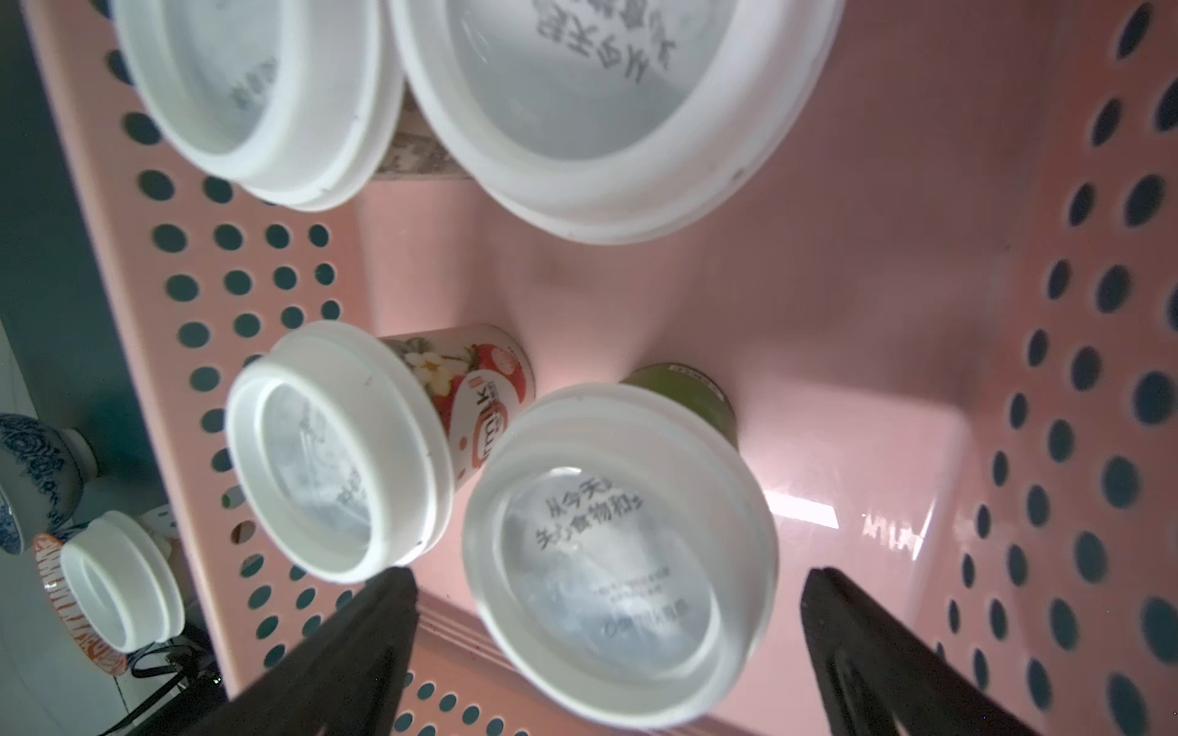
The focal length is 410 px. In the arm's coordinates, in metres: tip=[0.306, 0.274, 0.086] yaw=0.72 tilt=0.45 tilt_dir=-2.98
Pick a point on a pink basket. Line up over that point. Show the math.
Pink basket: pixel (922, 300)
Going straight down, the gripper lands at: (603, 594)
Offset right in the picture ≈ 0.068 m
Offset up in the picture ≈ 0.060 m
Picture right, in the arm's axes = (cos(yaw), sin(yaw)) = (cos(0.72), sin(0.72)) = (0.752, 0.659)
Picture up, in the arm's axes = (-sin(yaw), cos(yaw)) = (-0.659, 0.752)
Move = offset right · picture right + offset up · picture up = 0.068 · (0.752, 0.659) + 0.060 · (-0.659, 0.752) = (0.012, 0.090) m
New position = tip + move = (0.306, 0.274) + (0.012, 0.090) = (0.318, 0.364) m
Length of the move = √(0.012² + 0.090²) = 0.091 m
Already lined up (within 0.02 m)? 0.091 ≥ 0.02, so no
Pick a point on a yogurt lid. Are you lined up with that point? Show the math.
Yogurt lid: pixel (619, 538)
Going straight down, the gripper lands at: (603, 594)
Offset right in the picture ≈ 0.005 m
Offset up in the picture ≈ 0.017 m
Picture right, in the arm's axes = (cos(yaw), sin(yaw)) = (cos(0.72), sin(0.72)) = (0.752, 0.659)
Picture up, in the arm's axes = (-sin(yaw), cos(yaw)) = (-0.659, 0.752)
Move = offset right · picture right + offset up · picture up = 0.005 · (0.752, 0.659) + 0.017 · (-0.659, 0.752) = (-0.007, 0.016) m
New position = tip + move = (0.306, 0.274) + (-0.007, 0.016) = (0.299, 0.290) m
Length of the move = √((-0.007)² + 0.016²) = 0.017 m
Lined up (within 0.02 m)? 0.017 < 0.02, so yes
